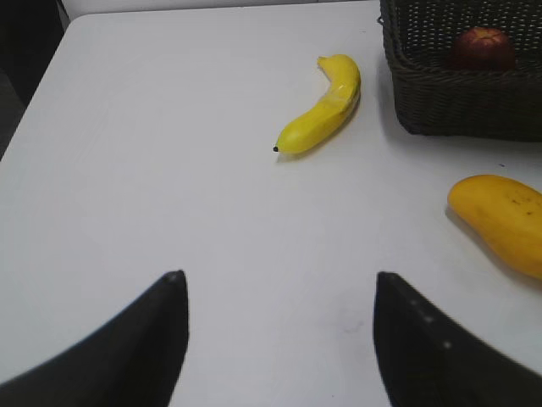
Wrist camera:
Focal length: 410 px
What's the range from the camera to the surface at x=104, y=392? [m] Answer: 0.066
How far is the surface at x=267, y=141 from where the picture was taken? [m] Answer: 0.470
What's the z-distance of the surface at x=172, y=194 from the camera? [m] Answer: 0.423
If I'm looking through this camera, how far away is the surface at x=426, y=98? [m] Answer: 0.400
